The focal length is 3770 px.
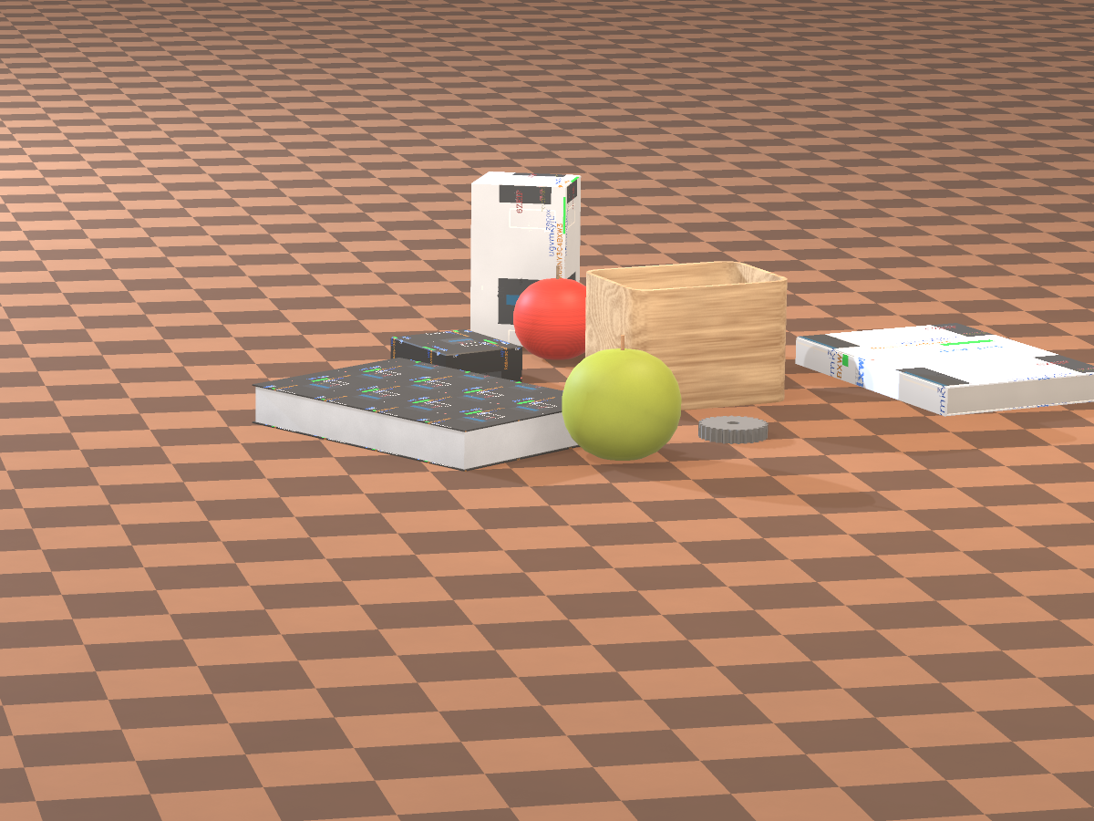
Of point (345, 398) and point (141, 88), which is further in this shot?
point (141, 88)

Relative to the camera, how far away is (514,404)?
257.3 cm

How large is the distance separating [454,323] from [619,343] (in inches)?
13.78

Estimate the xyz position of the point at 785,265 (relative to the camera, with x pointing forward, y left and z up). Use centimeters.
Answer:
(330.3, -20.9, 12.7)

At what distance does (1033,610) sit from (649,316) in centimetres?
57.9

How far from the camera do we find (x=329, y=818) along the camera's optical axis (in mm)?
1772

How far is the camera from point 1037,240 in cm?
345.6

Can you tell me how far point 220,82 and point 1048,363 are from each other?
196.8 cm

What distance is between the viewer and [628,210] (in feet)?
11.824

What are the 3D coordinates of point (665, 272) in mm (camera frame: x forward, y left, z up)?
(2769, -87, 102)

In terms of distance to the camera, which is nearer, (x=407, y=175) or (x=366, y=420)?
(x=366, y=420)

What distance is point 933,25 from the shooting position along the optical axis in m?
5.280

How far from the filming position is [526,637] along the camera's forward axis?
6.860 feet

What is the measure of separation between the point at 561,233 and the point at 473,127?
1295 millimetres

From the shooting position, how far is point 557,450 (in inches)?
100.66

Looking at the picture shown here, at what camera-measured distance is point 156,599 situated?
2.161 meters

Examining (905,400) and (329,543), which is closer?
(329,543)

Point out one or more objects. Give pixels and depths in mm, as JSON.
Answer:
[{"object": "gear", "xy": [733, 430], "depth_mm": 2586}]
